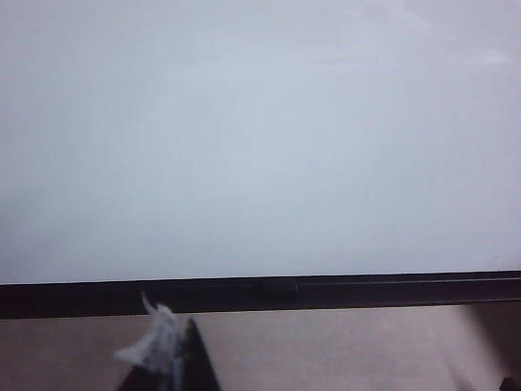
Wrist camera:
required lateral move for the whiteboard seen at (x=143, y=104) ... Left.
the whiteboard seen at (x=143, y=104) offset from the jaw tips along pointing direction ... 24.8 cm.
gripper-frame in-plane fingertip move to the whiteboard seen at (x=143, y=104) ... 5.3 cm to the left / 4.5 cm down.
